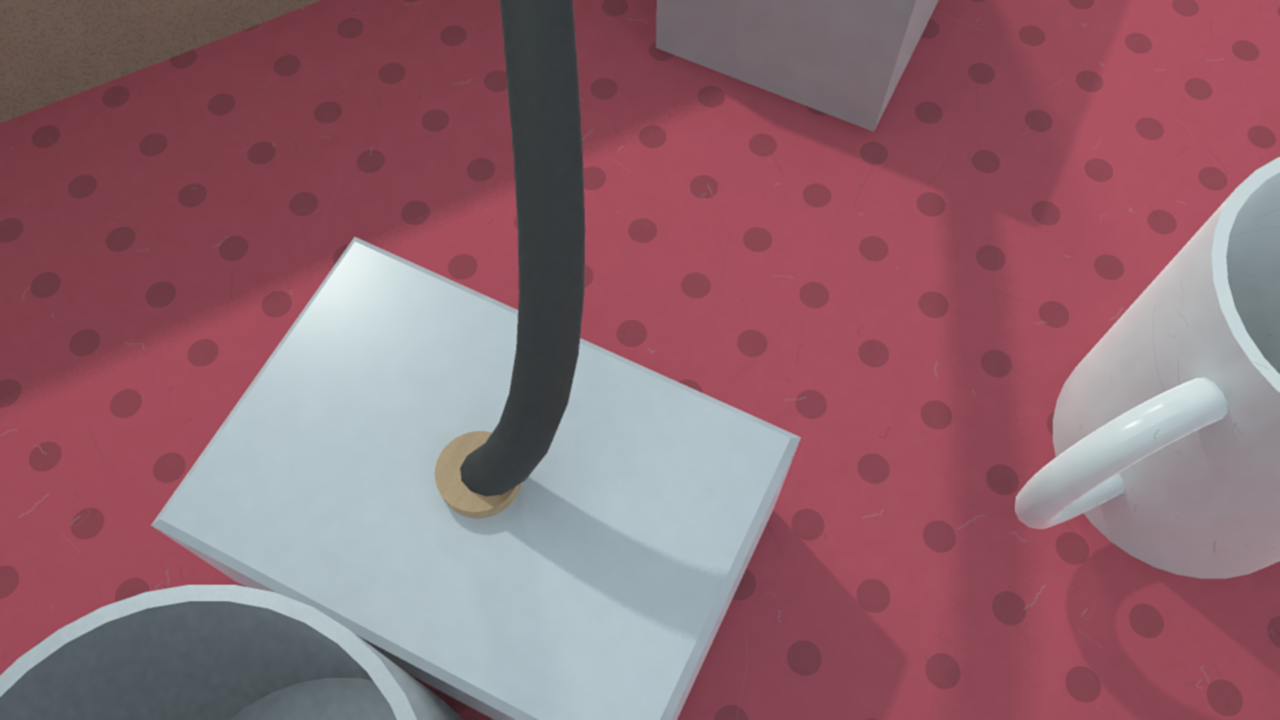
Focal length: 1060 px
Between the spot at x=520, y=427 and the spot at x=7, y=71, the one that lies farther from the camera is the spot at x=7, y=71.
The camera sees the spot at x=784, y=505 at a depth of 301mm.
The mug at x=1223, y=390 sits 226mm from the camera.
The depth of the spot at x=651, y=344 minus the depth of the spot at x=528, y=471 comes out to 97mm.
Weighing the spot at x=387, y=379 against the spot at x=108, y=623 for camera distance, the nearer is the spot at x=108, y=623.
